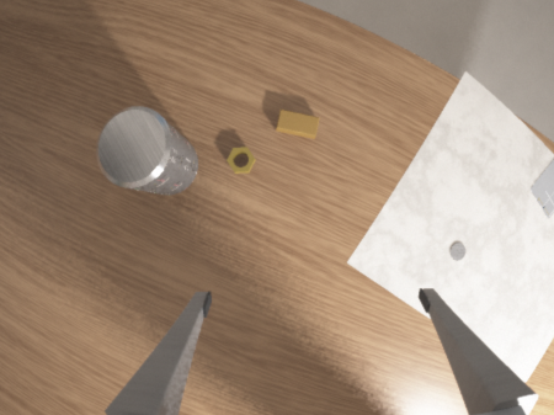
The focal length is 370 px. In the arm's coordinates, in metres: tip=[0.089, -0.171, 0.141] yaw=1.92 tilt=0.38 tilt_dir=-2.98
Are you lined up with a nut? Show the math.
Nut: pixel (238, 152)
Spot straight below the gripper: (288, 250)
Error right in the picture ≈ -0.054 m
Error up in the picture ≈ 0.104 m
Picture right, in the arm's axes = (cos(yaw), sin(yaw)) = (cos(1.92), sin(1.92)) = (-0.342, 0.940)
Picture up, in the arm's axes = (-sin(yaw), cos(yaw)) = (-0.940, -0.342)
Move = error right × picture right + error up × picture up = -0.054 × (-0.342, 0.940) + 0.104 × (-0.940, -0.342) = (-0.079, -0.086) m
Goal = tip + move = (0.089, -0.171) + (-0.079, -0.086) = (0.010, -0.257) m
Distance to move = √((-0.079)² + (-0.086)²) = 0.117 m
Lined up (within 0.02 m)? 0.117 ≥ 0.02, so no
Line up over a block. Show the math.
Block: pixel (297, 123)
Spot straight below the gripper: (288, 250)
Error right in the picture ≈ 0.008 m
Error up in the picture ≈ 0.134 m
Picture right, in the arm's axes = (cos(yaw), sin(yaw)) = (cos(1.92), sin(1.92)) = (-0.342, 0.940)
Picture up, in the arm's axes = (-sin(yaw), cos(yaw)) = (-0.940, -0.342)
Move = error right × picture right + error up × picture up = 0.008 × (-0.342, 0.940) + 0.134 × (-0.940, -0.342) = (-0.129, -0.038) m
Goal = tip + move = (0.089, -0.171) + (-0.129, -0.038) = (-0.040, -0.209) m
Distance to move = √((-0.129)² + (-0.038)²) = 0.134 m
Lined up already (within 0.02 m)? 0.134 ≥ 0.02, so no
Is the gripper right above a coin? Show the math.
Coin: pixel (458, 251)
Spot straight below the gripper: (288, 250)
Error right in the picture ≈ 0.201 m
Error up in the picture ≈ -0.006 m
Picture right, in the arm's axes = (cos(yaw), sin(yaw)) = (cos(1.92), sin(1.92)) = (-0.342, 0.940)
Picture up, in the arm's axes = (-sin(yaw), cos(yaw)) = (-0.940, -0.342)
Move = error right × picture right + error up × picture up = 0.201 × (-0.342, 0.940) + (-0.006) × (-0.940, -0.342) = (-0.063, 0.191) m
Goal = tip + move = (0.089, -0.171) + (-0.063, 0.191) = (0.026, 0.020) m
Distance to move = √((-0.063)² + 0.191²) = 0.201 m
Lined up (within 0.02 m)? 0.201 ≥ 0.02, so no
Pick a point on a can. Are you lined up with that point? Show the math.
Can: pixel (145, 153)
Spot straight below the gripper: (288, 250)
Error right in the picture ≈ -0.118 m
Error up in the picture ≈ 0.086 m
Picture right, in the arm's axes = (cos(yaw), sin(yaw)) = (cos(1.92), sin(1.92)) = (-0.342, 0.940)
Picture up, in the arm's axes = (-sin(yaw), cos(yaw)) = (-0.940, -0.342)
Move = error right × picture right + error up × picture up = -0.118 × (-0.342, 0.940) + 0.086 × (-0.940, -0.342) = (-0.040, -0.140) m
Goal = tip + move = (0.089, -0.171) + (-0.040, -0.140) = (0.049, -0.311) m
Distance to move = √((-0.040)² + (-0.140)²) = 0.146 m
Lined up (within 0.02 m)? 0.146 ≥ 0.02, so no
